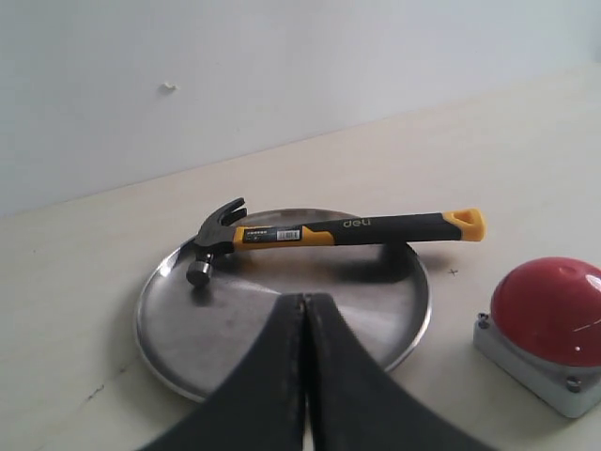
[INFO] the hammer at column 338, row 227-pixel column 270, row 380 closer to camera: pixel column 270, row 380
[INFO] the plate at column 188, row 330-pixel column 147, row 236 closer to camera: the plate at column 188, row 330
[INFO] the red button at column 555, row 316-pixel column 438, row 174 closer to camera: the red button at column 555, row 316
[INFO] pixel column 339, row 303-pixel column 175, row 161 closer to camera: pixel column 339, row 303
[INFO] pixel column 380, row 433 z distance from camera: 0.06 m
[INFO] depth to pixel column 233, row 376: 0.08 m
